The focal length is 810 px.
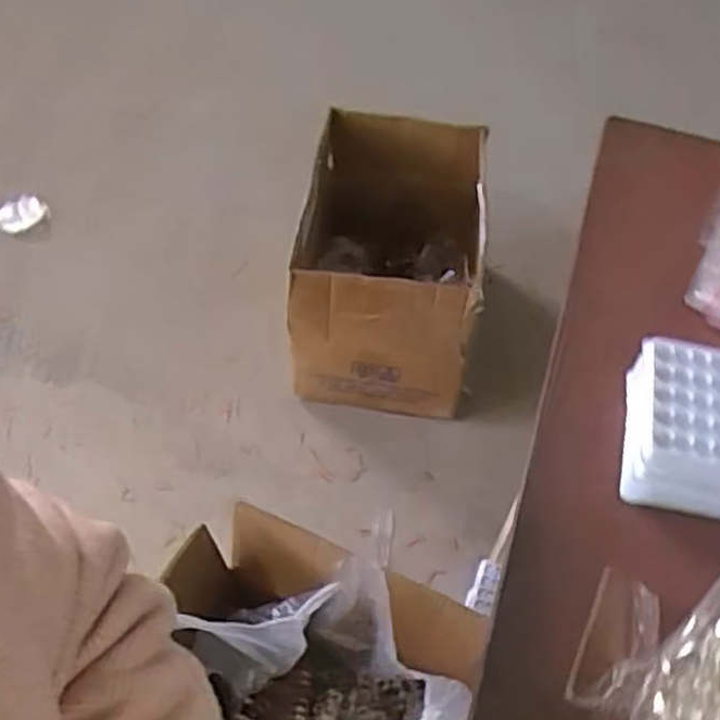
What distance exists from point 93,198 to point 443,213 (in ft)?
2.506

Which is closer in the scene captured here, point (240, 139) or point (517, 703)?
point (517, 703)

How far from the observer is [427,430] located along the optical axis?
4.444 feet

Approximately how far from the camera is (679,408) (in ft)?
1.557

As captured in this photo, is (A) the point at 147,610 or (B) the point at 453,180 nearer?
(A) the point at 147,610

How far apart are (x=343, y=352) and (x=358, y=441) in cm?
18.3

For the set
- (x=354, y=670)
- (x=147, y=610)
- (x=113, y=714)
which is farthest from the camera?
(x=354, y=670)

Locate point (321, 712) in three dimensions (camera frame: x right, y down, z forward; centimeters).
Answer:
(-4.4, 41.6, 96.1)

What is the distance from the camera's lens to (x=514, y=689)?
1.387 feet

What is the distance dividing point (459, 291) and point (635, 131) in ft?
1.522

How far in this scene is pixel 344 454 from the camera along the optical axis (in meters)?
1.315

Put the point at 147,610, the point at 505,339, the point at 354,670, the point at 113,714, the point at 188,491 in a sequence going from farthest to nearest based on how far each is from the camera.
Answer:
1. the point at 505,339
2. the point at 188,491
3. the point at 354,670
4. the point at 147,610
5. the point at 113,714

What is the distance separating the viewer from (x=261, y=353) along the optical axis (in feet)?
4.547

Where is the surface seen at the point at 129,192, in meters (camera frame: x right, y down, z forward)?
(-0.474, -0.347, 1.713)

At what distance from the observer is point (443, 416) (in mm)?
1348

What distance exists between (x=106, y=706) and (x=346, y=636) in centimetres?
61.9

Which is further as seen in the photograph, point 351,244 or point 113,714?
point 351,244

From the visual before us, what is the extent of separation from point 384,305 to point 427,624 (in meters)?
0.454

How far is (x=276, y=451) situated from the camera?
1.285 m

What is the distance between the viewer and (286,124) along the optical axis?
1.578m

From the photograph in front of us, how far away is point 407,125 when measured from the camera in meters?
1.323

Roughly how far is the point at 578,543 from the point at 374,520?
762 millimetres

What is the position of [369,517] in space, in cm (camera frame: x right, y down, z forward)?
(1.6, 23.5, 121.2)
